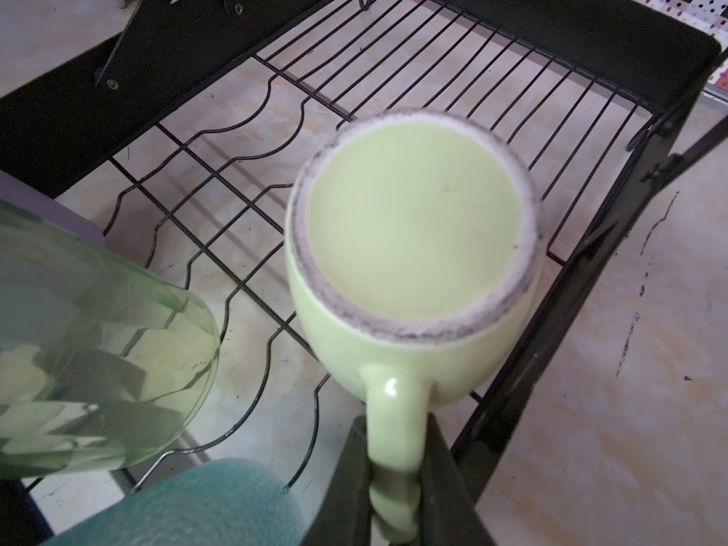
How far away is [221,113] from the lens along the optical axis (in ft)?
0.854

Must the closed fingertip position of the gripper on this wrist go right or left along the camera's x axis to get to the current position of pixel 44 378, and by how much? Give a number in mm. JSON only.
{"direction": "left", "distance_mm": 99}

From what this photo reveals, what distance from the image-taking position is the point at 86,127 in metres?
0.205

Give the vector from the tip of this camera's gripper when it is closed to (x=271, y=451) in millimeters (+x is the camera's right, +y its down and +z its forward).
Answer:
(-57, 40, 75)

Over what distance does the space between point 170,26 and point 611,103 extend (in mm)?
312

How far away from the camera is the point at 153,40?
0.201m

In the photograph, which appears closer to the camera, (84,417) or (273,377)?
(84,417)

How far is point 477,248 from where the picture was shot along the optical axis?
66 mm

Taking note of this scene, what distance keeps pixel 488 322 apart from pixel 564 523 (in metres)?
0.155

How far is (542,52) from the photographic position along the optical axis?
0.229 meters

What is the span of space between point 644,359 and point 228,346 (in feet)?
0.807

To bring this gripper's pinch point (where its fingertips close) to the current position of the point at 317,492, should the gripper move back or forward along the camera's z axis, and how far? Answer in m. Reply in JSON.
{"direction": "forward", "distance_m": 0.066}

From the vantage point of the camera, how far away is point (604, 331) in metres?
0.173

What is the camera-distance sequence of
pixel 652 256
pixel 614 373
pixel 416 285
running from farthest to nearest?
pixel 652 256 > pixel 614 373 > pixel 416 285

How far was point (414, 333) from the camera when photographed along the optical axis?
0.201ft

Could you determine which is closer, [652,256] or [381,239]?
[381,239]

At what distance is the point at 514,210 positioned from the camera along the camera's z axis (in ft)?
0.219

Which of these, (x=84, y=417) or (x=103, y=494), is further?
(x=103, y=494)

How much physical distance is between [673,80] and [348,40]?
0.829ft

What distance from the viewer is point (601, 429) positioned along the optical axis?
0.156 m

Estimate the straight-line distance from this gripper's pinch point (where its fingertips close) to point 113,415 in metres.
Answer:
0.103

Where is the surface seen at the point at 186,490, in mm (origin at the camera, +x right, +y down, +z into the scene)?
(-57, 66, 107)

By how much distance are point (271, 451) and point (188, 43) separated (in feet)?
0.814

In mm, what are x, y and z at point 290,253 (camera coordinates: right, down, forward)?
(-16, -4, 71)

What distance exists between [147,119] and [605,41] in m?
0.324

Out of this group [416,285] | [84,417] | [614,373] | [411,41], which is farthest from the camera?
[411,41]

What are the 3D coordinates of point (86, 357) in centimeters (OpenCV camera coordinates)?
(-8.7, 2.5, 10.7)
